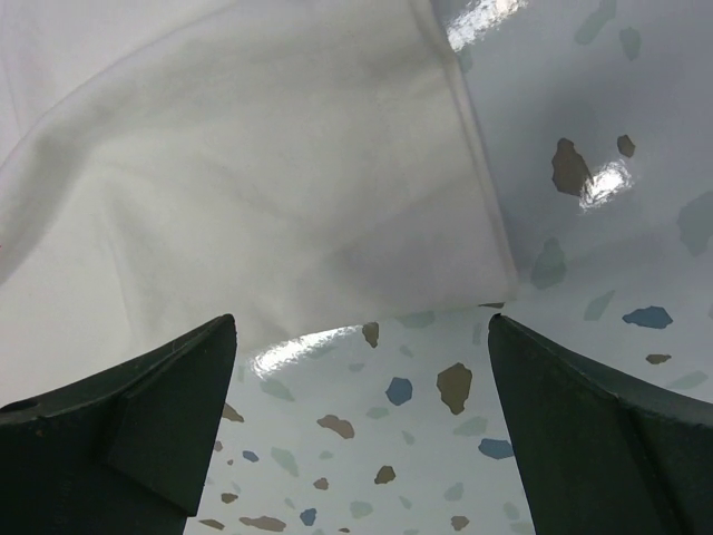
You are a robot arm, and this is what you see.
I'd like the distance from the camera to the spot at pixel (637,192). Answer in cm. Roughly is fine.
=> 15 centimeters
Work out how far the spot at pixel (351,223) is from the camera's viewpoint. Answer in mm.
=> 177 millimeters
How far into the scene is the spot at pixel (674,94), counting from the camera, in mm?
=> 134 millimeters
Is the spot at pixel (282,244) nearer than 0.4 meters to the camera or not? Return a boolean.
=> true
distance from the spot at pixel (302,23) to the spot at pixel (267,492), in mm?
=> 237 millimeters
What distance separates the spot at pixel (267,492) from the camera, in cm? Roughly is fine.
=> 25 centimeters
